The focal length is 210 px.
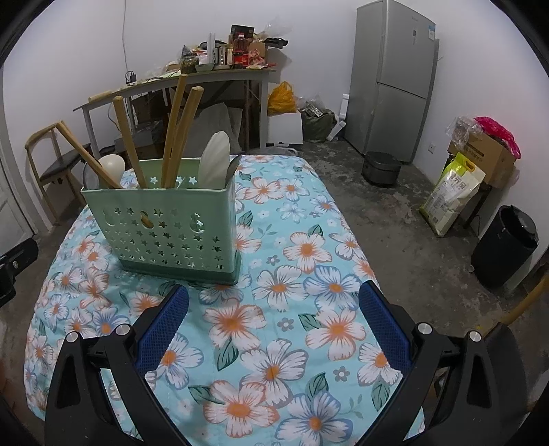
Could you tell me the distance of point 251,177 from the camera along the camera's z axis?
15.97 inches

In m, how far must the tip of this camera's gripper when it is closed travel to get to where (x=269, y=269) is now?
0.146

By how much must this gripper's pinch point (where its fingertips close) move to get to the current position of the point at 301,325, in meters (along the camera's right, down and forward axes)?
(0.032, 0.075, 0.090)

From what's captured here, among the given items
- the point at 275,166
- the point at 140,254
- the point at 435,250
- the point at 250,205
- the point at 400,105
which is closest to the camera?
the point at 140,254

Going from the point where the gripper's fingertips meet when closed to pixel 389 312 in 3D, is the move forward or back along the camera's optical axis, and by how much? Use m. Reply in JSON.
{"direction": "back", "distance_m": 0.058}

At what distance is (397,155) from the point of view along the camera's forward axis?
1747 mm

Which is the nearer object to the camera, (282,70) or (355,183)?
(355,183)

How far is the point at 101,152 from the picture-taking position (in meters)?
1.386

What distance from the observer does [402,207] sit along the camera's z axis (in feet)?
4.086

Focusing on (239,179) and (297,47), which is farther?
(297,47)

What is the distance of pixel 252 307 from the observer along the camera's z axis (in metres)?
0.231

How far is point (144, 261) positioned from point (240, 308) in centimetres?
14.2

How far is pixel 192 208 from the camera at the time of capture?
181 millimetres

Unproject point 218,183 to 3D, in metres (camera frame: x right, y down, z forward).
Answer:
(-0.045, -0.036, 0.171)

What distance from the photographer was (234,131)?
1460 mm

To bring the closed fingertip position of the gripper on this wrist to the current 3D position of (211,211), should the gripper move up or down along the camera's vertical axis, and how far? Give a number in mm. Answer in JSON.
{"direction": "up", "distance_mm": 50}

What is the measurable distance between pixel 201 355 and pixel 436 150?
225.7 cm

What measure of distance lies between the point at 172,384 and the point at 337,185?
142.7 cm

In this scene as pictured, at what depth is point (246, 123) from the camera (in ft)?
4.998

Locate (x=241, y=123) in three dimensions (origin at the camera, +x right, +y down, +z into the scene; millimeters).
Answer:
(-236, -795, 1475)

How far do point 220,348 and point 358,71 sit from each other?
2.299 m

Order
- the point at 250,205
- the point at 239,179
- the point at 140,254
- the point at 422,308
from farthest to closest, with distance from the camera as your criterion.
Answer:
1. the point at 422,308
2. the point at 239,179
3. the point at 250,205
4. the point at 140,254

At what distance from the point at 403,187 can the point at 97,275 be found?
1839 mm

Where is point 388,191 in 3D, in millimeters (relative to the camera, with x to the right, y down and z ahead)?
(856, -257, 1372)

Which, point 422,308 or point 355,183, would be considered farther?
point 355,183

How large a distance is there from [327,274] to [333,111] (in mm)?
2228

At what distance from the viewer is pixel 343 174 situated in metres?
1.509
